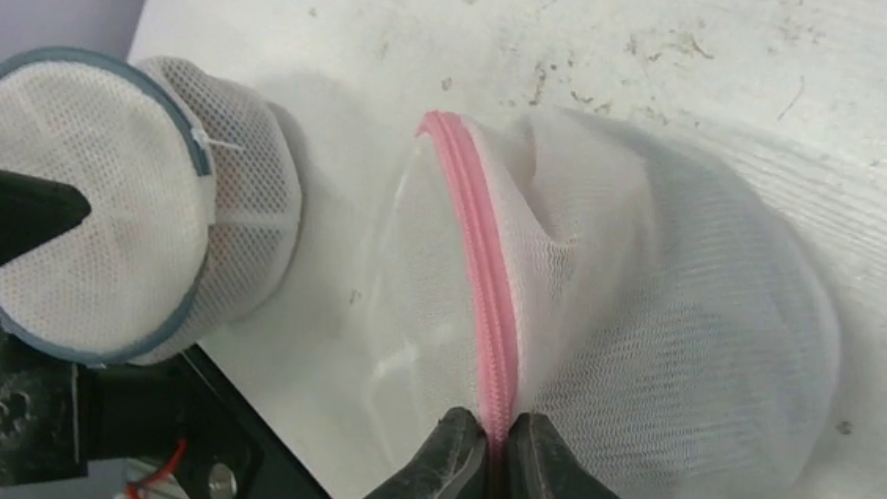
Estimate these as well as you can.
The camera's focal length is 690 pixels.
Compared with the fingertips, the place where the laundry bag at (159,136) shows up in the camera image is higher.
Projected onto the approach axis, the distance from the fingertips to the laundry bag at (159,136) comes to 214 mm.
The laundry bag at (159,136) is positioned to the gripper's left.
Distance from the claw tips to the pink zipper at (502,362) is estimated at 19 mm.
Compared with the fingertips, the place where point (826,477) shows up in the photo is lower.
